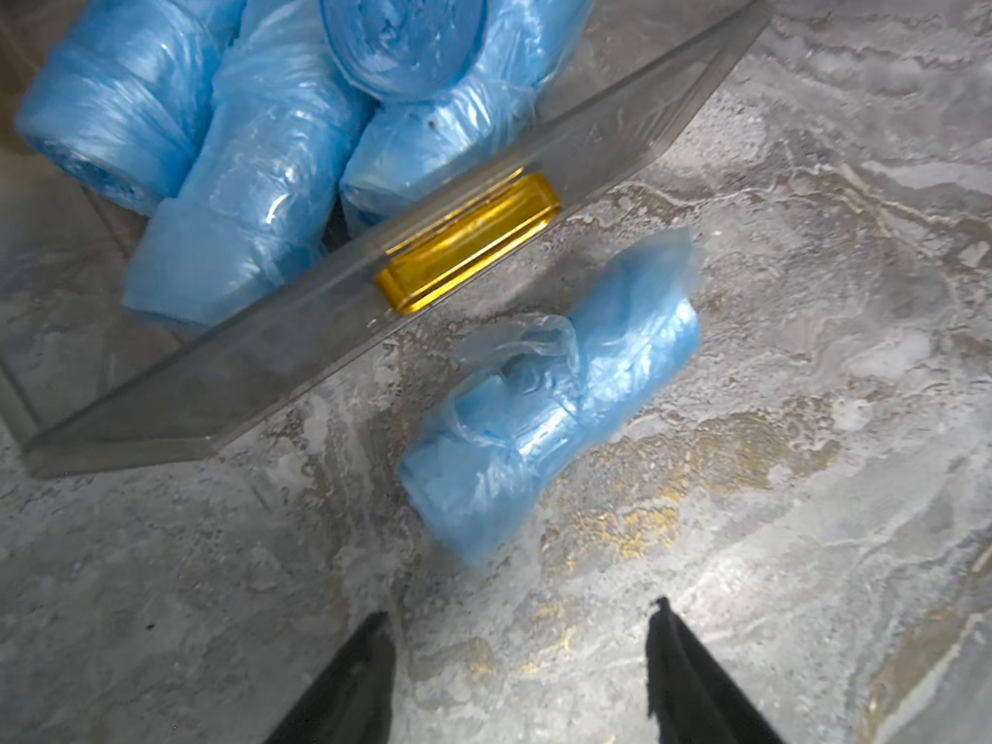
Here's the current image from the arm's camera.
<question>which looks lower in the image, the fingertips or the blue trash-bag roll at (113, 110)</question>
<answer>In the image, the fingertips appear lower than the blue trash-bag roll at (113, 110).</answer>
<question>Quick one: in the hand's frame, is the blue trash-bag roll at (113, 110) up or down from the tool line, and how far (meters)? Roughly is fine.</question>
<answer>Move the gripper 0.09 m up.</answer>
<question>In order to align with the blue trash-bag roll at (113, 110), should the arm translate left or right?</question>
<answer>Left, that's it.</answer>
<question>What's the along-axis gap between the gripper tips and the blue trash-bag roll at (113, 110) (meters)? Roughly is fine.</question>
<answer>Looks like 0.07 m.</answer>
